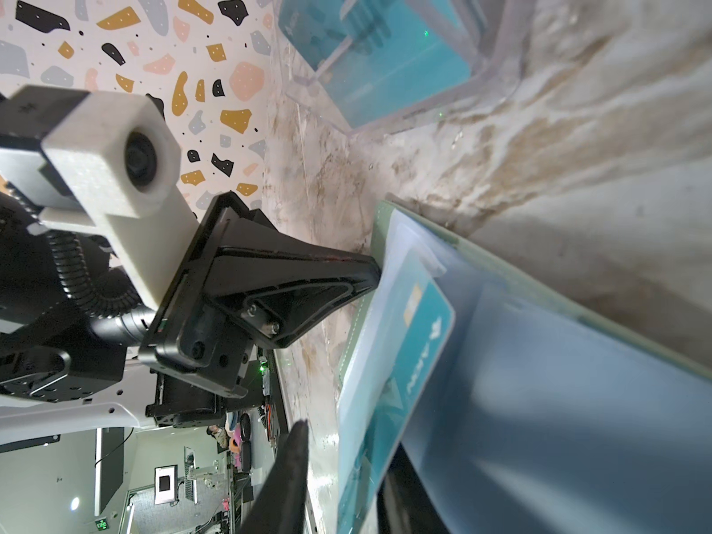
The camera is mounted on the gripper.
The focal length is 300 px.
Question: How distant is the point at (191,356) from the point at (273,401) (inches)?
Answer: 11.5 in

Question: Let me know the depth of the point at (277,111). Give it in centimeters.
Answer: 39.9 cm

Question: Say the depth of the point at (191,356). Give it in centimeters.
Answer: 13.1 cm

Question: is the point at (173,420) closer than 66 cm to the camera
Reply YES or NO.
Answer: YES

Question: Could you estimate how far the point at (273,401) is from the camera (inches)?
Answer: 15.4 in

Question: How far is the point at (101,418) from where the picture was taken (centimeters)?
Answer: 33.2 cm

